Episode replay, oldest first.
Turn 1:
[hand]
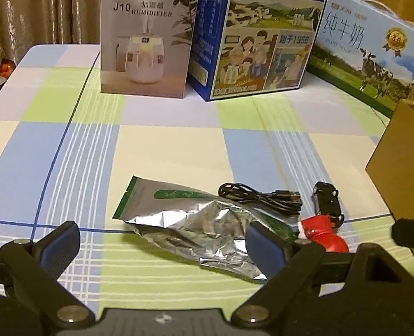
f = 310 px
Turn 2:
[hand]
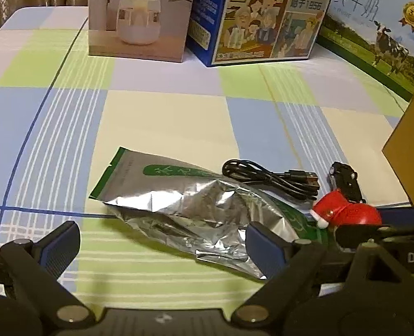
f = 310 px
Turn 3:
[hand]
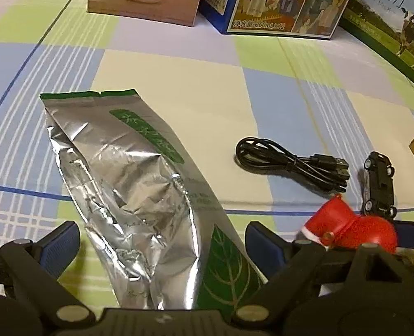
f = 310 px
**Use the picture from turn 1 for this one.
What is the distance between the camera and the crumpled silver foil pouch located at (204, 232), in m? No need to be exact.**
0.27 meters.

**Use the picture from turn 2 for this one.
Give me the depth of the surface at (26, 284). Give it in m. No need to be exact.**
Approximately 0.07 meters.

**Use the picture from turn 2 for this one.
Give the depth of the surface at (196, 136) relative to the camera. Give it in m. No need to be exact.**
About 0.32 meters.

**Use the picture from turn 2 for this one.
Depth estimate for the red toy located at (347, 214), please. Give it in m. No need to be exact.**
0.23 meters or so.

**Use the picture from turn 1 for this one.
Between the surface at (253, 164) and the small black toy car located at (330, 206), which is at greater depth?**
It's the surface at (253, 164).

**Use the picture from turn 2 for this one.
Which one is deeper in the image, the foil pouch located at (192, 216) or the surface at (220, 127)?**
Farther: the surface at (220, 127)

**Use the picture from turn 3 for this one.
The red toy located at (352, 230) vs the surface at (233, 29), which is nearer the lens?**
It looks like the red toy located at (352, 230) is nearer.

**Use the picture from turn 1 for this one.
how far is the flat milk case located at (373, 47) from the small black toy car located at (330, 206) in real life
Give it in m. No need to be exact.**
About 0.40 meters.

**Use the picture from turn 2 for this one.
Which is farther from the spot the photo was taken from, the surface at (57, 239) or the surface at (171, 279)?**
Looks like the surface at (171, 279).

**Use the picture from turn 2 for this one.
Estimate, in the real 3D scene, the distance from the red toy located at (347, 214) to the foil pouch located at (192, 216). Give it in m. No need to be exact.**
That's roughly 0.13 meters.

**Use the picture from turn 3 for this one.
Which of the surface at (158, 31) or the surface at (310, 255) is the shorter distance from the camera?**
The surface at (310, 255) sits closer.

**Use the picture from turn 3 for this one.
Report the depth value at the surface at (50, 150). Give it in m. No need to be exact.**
The camera is 0.19 meters from the surface at (50, 150).

